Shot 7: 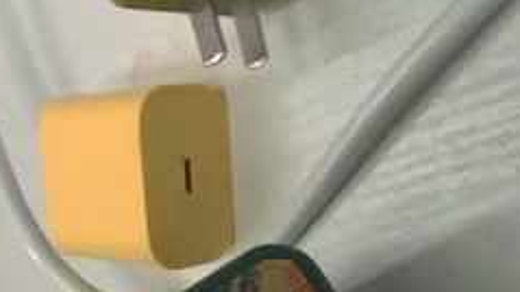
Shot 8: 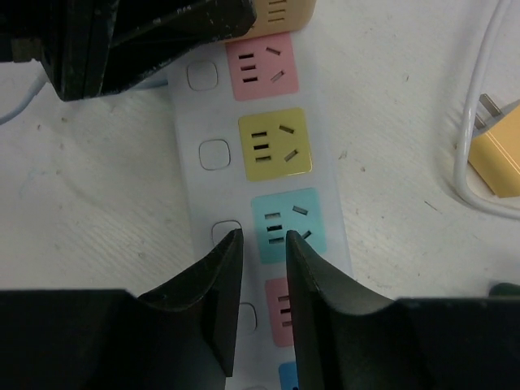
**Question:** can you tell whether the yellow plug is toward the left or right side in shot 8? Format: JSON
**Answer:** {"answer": "right"}

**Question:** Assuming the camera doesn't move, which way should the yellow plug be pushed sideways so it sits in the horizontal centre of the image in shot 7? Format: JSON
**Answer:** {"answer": "right"}

